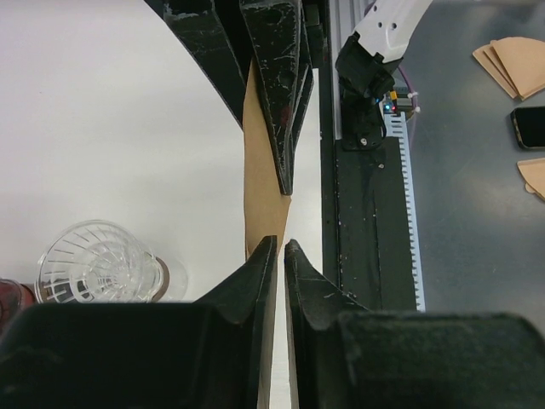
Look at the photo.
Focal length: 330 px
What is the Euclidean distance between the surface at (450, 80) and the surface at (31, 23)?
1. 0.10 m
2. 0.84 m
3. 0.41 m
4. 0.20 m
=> 2.
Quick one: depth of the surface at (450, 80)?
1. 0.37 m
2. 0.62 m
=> 2.
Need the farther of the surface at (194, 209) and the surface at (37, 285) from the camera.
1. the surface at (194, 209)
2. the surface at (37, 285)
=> 1.
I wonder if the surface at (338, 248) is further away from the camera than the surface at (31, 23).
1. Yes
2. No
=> 2.
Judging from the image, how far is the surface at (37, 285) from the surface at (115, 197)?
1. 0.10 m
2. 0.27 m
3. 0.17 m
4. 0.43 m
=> 2.
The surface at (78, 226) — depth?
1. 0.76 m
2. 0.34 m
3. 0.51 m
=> 2.
